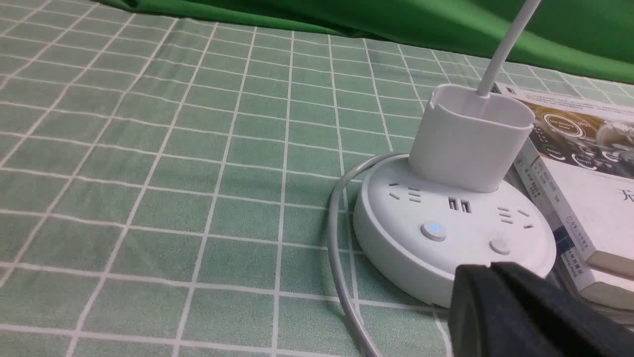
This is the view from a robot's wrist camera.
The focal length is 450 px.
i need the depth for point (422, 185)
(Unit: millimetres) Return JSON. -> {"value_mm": 320}
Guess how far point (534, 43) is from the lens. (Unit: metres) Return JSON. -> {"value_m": 0.636}
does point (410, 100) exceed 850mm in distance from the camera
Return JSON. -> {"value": false}
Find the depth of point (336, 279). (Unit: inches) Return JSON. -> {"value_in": 10.9}
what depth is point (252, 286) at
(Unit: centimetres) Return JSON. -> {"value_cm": 26.9}
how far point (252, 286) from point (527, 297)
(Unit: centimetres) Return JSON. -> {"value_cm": 19.5}
